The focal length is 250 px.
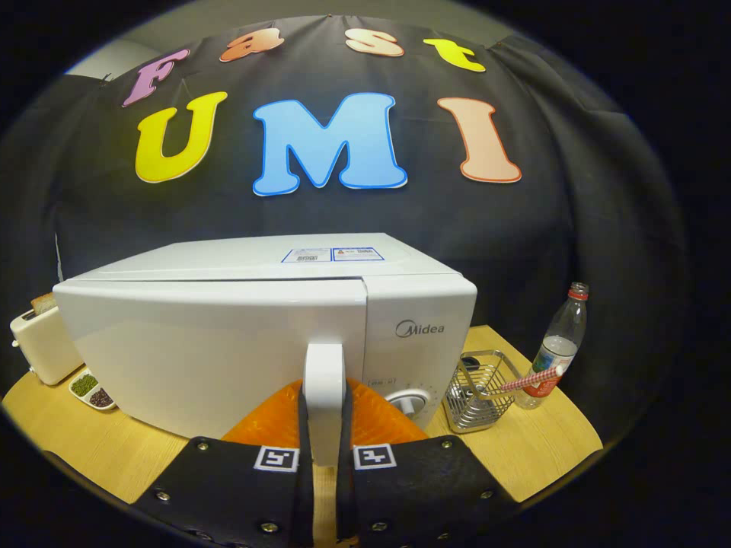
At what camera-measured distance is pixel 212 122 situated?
1.419 feet

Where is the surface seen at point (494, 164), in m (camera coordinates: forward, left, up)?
(0.477, -0.316, 0.295)

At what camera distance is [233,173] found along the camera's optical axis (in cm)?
47.6

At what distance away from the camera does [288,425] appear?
0.084 m

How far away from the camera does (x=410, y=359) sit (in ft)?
0.471

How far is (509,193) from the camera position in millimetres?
485

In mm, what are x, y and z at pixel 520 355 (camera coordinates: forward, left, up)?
(389, -307, -172)

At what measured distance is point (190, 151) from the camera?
1.446 feet

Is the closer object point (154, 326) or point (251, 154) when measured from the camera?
point (154, 326)

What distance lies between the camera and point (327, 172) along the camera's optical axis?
0.495m

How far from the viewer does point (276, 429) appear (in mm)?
79

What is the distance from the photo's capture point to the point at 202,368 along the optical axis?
125 mm

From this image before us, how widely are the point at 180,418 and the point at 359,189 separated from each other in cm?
53.7

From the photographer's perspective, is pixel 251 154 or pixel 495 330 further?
pixel 495 330

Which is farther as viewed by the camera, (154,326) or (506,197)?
(506,197)

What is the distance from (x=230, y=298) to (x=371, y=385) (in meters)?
0.106

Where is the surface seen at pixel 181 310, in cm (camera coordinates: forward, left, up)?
(11.3, 10.4, -2.4)

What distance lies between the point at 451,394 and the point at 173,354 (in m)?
0.335

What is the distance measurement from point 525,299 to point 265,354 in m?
0.614

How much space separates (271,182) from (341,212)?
177mm

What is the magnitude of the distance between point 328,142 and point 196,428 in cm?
60.7
